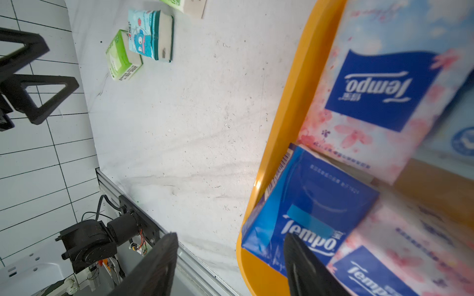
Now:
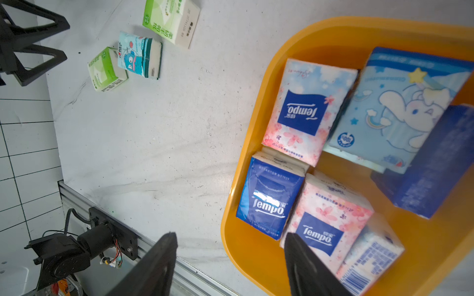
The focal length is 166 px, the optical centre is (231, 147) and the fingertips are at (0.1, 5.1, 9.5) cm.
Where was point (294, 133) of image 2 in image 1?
[355, 127]
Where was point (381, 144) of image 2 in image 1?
out of view
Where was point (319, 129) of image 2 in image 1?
[412, 120]
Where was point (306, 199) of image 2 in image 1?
[372, 230]
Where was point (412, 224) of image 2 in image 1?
out of view
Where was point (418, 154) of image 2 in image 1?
out of view
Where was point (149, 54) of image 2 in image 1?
[157, 31]
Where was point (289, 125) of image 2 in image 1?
[347, 113]
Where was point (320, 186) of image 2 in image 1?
[409, 219]
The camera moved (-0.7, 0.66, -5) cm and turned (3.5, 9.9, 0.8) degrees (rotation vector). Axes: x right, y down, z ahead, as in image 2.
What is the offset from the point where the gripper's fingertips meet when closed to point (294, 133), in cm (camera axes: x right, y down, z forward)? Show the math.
Same point in image 1: (355, 127)
Lens distortion: small
With the camera's turn undone = (355, 127) rotated by (-3.5, -9.9, -0.8) degrees = (314, 137)
Shift in x = 314 - 294 = 20 px
Pixels from centre = 314 - 231 = 83 px
Depth = (focal length * move right - pixels from centre * move ahead) / shift = (166 * (-0.7) - 83 * (-5)) / 20 = (-116.2 - (-415)) / 20 = 298.8 / 20 = 14.9 cm
Right of the camera = (x - centre x) * depth / focal length = (294 - 231) * 14.9 / 166 = 5.7 cm
Down from the camera = (y - centre y) * depth / focal length = (133 - 147) * 14.9 / 166 = -1.3 cm
Offset = (right, down, depth) - fingertips = (5.7, -1.3, 14.9) - (0.1, 5.1, 9.5) = (5.6, -6.4, 5.4) cm
Between the fingers? no
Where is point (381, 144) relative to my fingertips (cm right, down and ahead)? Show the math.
Same point in image 1: out of view, so can't triangulate
Depth ≈ 12.0 cm
Right of the camera = (x - centre x) * depth / focal length = (381 - 231) * 12.0 / 166 = 10.8 cm
Down from the camera = (y - centre y) * depth / focal length = (144 - 147) * 12.0 / 166 = -0.2 cm
Offset = (right, down, depth) - fingertips = (10.8, -0.2, 12.0) - (0.1, 5.1, 9.5) = (10.7, -5.3, 2.5) cm
Between the fingers? no
